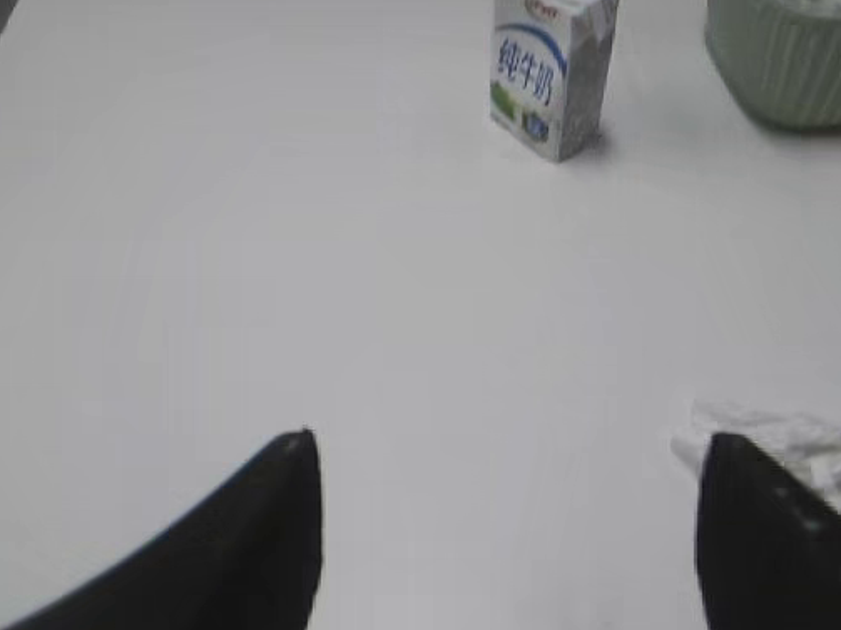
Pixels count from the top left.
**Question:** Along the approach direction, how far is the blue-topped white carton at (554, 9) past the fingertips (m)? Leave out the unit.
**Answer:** 0.356

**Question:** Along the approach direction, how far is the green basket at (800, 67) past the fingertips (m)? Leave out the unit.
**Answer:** 0.390

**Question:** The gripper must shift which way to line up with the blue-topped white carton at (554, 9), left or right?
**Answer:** right

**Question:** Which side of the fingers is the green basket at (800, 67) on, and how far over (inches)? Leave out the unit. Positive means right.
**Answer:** 6.8

